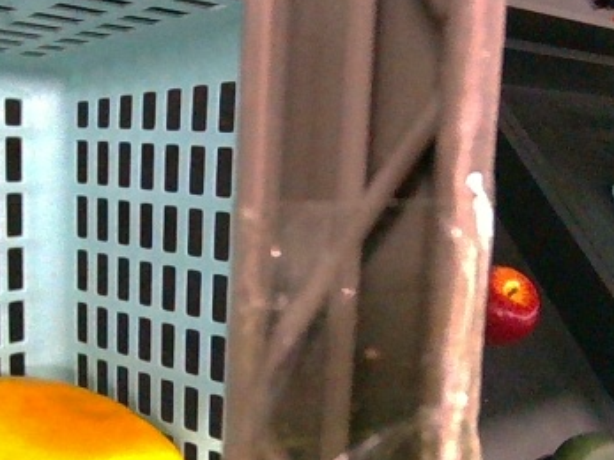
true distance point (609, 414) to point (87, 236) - 0.658 m
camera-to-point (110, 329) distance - 0.345 m
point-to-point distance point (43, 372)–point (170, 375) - 0.086 m
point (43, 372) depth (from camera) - 0.359 m
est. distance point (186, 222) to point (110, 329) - 0.083 m
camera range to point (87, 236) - 0.348 m
